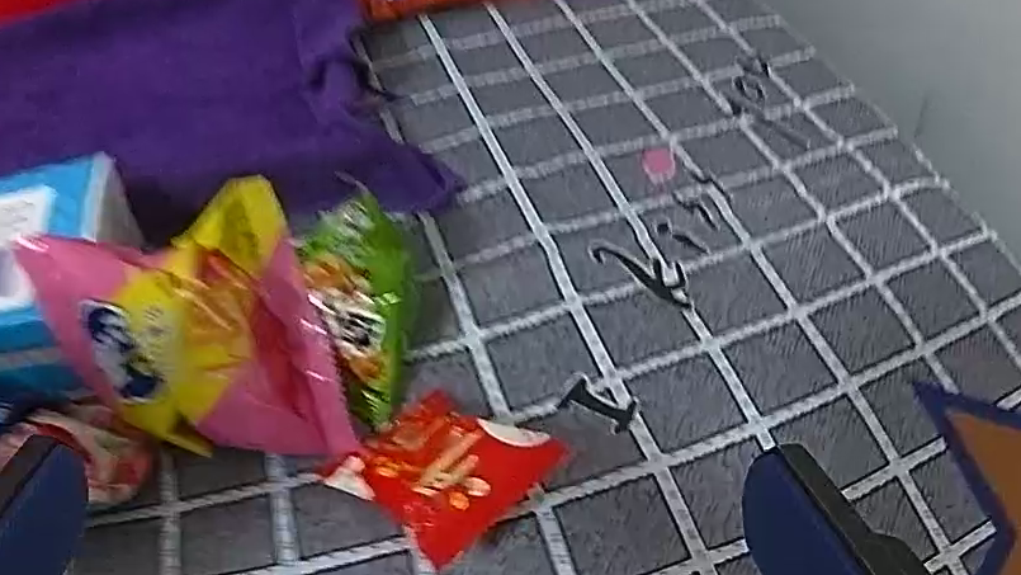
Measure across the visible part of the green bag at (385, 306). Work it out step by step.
True span ~ 3.8 cm
Opposite edges: (326, 327), (421, 294)
Span in the image = sqrt((421 - 326)**2 + (327 - 294)**2) = 101 px
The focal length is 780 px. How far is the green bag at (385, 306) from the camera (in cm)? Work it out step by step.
Distance from the camera = focal length * true span / span in the image = 780 * 3.8 / 101 = 29.3 cm
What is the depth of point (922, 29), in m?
0.454
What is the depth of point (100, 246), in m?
0.253
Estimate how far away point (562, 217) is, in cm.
33.8
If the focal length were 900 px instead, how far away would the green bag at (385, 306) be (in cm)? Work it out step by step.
Distance from the camera = focal length * true span / span in the image = 900 * 3.8 / 101 = 33.9 cm
